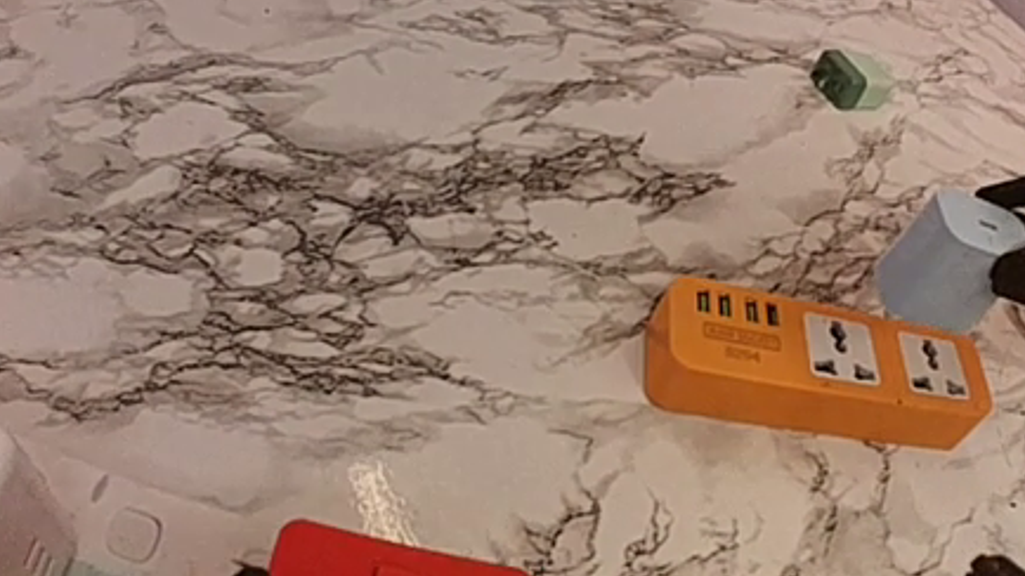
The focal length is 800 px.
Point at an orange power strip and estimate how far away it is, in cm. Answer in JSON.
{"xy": [735, 355], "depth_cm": 31.0}
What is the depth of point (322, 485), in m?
0.253
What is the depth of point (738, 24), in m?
0.594
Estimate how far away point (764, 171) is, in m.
0.463
